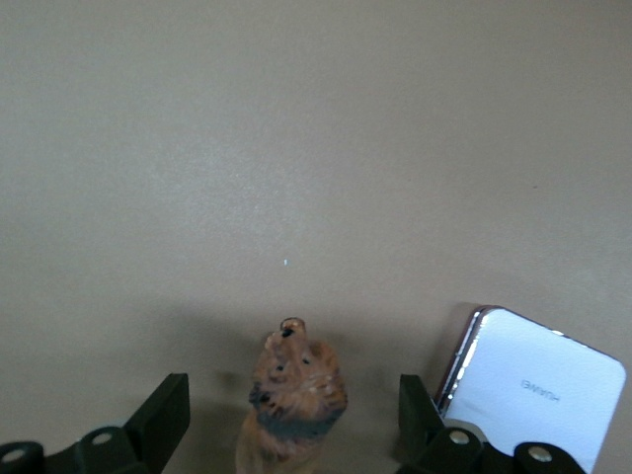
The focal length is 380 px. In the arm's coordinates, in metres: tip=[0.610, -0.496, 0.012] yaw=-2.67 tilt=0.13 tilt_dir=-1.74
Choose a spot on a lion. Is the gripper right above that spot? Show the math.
Lion: pixel (292, 400)
Where the gripper would land: (295, 385)
Error right in the image ≈ -0.001 m
Error up in the image ≈ 0.012 m (measured parallel to the ground, though from here the point appears below the landing spot)
Image right, in the arm's axes = (cos(yaw), sin(yaw)) = (cos(-2.67), sin(-2.67)) = (-0.891, -0.454)
Image up, in the arm's axes = (-sin(yaw), cos(yaw)) = (0.454, -0.891)
Move = error right * image right + error up * image up = -0.001 * (-0.891, -0.454) + 0.012 * (0.454, -0.891) = (0.006, -0.010) m
Goal = tip + move = (0.610, -0.496) + (0.006, -0.010) = (0.616, -0.506) m
Distance to move = sqrt(0.006^2 + (-0.010)^2) = 0.012 m
Lined up (within 0.02 m)? 0.012 < 0.02, so yes
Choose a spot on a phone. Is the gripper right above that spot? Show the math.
Phone: pixel (533, 390)
Where the gripper would land: (295, 385)
Error right in the image ≈ 0.115 m
Error up in the image ≈ -0.010 m
Image right, in the arm's axes = (cos(yaw), sin(yaw)) = (cos(-2.67), sin(-2.67)) = (-0.891, -0.454)
Image up, in the arm's axes = (-sin(yaw), cos(yaw)) = (0.454, -0.891)
Move = error right * image right + error up * image up = 0.115 * (-0.891, -0.454) + (-0.010) * (0.454, -0.891) = (-0.107, -0.043) m
Goal = tip + move = (0.610, -0.496) + (-0.107, -0.043) = (0.503, -0.539) m
Distance to move = sqrt((-0.107)^2 + (-0.043)^2) = 0.115 m
Lined up (within 0.02 m)? 0.115 >= 0.02, so no
